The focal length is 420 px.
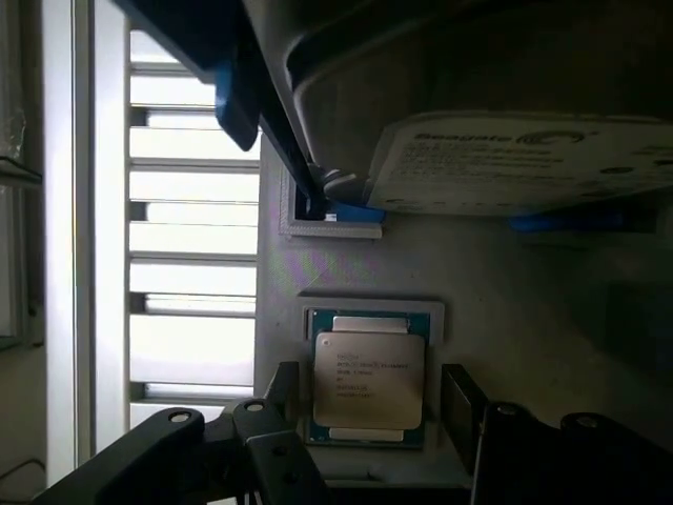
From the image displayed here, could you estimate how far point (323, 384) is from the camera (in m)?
0.16

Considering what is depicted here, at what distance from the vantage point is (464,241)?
167 mm

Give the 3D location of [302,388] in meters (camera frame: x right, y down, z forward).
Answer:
(-0.013, 0.053, 0.166)

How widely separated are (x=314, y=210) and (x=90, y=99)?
11.5 centimetres

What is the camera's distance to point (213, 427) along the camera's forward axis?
0.332ft

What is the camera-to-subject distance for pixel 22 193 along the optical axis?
3.082 ft

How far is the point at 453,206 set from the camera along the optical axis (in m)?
0.13

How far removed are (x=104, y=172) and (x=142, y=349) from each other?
79 millimetres

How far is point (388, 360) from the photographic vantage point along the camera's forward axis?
0.515 ft

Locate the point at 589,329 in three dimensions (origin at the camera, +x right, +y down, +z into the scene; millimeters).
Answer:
(104, 30, 168)

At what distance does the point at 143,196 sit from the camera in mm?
178

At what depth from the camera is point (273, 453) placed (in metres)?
0.08

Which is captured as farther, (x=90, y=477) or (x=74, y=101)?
(x=74, y=101)

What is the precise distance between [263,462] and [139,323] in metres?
0.13

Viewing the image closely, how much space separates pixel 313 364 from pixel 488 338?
2.84 inches

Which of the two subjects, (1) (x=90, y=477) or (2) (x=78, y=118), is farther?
(2) (x=78, y=118)

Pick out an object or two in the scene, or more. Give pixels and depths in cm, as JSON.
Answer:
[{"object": "cpu", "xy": [371, 381], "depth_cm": 15.7}, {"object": "parts holder", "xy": [526, 305], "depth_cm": 16.8}]
